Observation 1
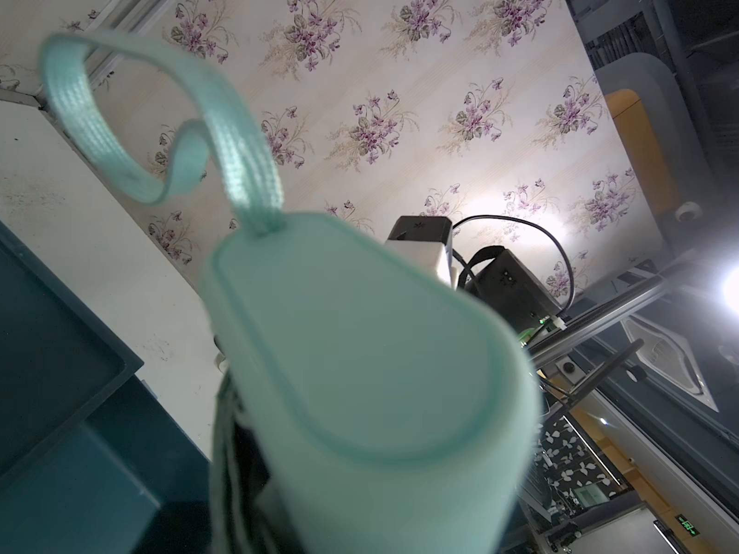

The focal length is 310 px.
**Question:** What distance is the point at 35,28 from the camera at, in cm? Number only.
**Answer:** 50.2

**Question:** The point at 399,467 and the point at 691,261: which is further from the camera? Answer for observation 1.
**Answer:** point at 691,261

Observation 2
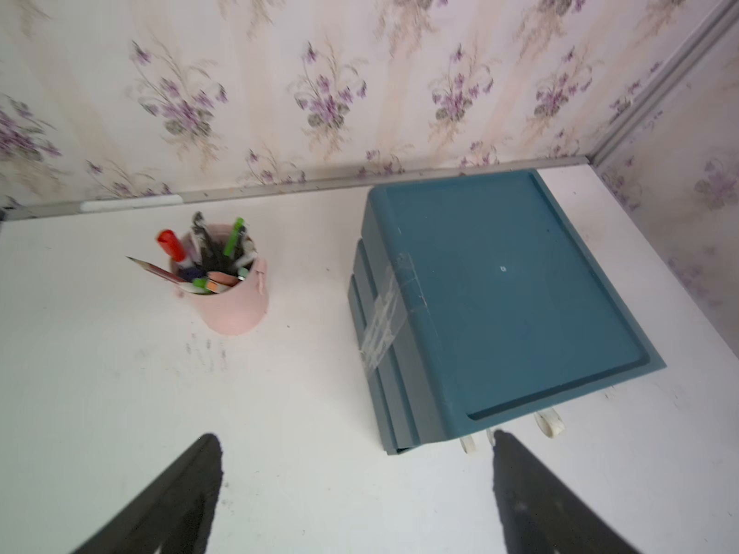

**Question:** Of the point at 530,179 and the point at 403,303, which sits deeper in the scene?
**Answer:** point at 530,179

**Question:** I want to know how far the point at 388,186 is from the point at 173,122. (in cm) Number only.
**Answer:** 36.5

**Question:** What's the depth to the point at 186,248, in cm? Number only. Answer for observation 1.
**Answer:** 72.8

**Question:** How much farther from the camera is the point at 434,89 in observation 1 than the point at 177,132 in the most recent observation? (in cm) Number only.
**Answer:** 21.3

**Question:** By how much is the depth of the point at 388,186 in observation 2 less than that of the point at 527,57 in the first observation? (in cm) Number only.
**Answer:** 36.8

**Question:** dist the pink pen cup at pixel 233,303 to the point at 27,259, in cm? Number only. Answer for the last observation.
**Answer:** 34.4

